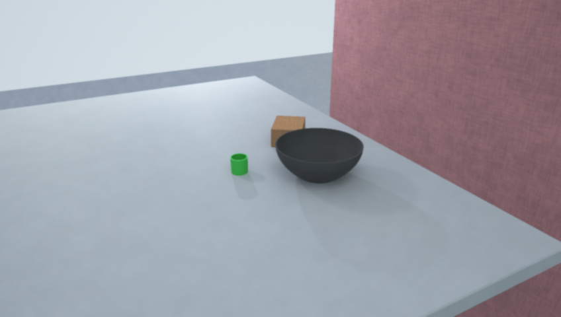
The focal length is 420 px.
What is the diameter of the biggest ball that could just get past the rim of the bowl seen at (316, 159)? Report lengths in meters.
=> 0.162
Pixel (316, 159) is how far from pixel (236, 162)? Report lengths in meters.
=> 0.170
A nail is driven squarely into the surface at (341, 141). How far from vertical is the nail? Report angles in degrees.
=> 67
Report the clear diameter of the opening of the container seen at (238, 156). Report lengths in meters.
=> 0.030
